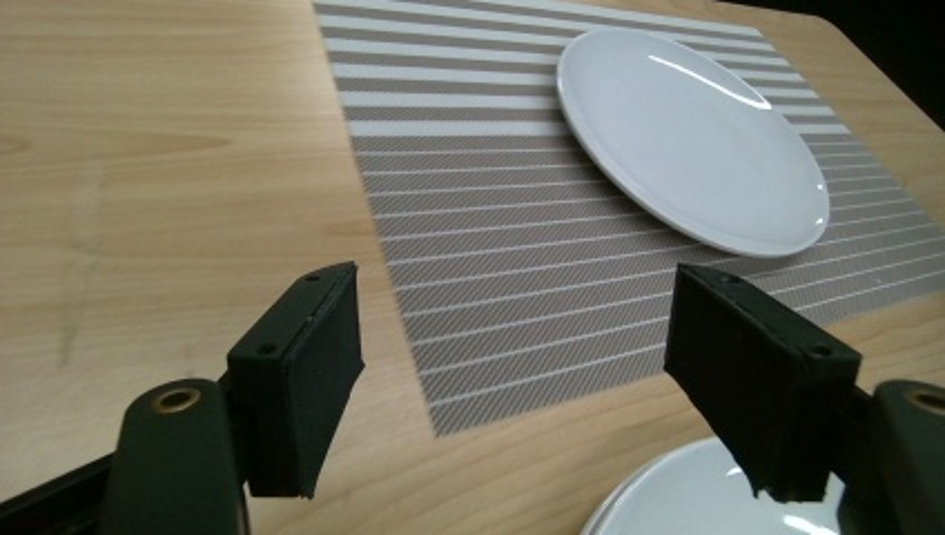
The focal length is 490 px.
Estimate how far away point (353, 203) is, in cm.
22.3
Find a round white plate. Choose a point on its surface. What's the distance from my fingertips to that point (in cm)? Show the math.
Where the fingertips would meet: pixel (513, 299), depth ≈ 11.4 cm
Round white plate: pixel (687, 139), depth ≈ 33.6 cm
Ahead = object depth - fingertip depth = 33.6 - 11.4 = 22.2 cm
Right of the fingertips ≈ 14.0 cm
Down from the fingertips ≈ -9.7 cm
Distance = sqrt(ahead^2 + right^2 + down^2) = sqrt(22.2^2 + 14.0^2 + (-9.7)^2) = 28.0 cm
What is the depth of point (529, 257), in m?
0.240
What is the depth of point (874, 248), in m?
0.344
